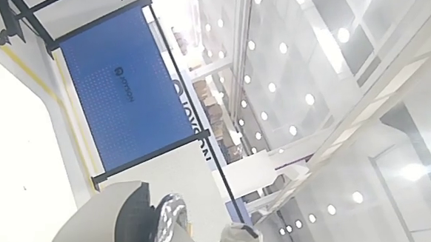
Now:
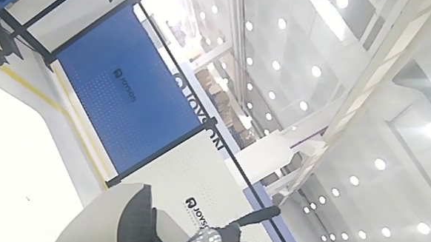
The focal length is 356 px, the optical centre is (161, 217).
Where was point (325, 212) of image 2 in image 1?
[300, 236]
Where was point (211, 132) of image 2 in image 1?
[202, 142]
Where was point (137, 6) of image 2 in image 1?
[147, 8]
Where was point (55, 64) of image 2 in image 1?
[57, 52]
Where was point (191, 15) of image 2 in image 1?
[196, 26]
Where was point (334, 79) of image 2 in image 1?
[325, 109]
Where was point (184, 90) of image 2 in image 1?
[181, 97]
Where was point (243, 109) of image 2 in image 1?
[234, 124]
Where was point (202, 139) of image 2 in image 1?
[193, 148]
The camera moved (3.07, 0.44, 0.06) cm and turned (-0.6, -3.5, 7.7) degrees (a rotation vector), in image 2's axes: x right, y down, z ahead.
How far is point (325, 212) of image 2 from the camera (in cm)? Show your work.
In image 1: (300, 236)
Lens distortion: small
Without the rotation = (300, 236) rotated by (0.6, 3.5, -7.7) degrees = (327, 212)
Disparity in x = 327 - 325 = 2 px, too small to triangulate
Depth ≈ 822.7 cm
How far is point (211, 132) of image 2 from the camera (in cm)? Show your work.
In image 1: (202, 142)
Lens distortion: small
Without the rotation = (202, 142) rotated by (0.6, 3.5, -7.7) degrees = (213, 131)
Disparity in x = 213 - 211 = 2 px, too small to triangulate
Depth ≈ 326.6 cm
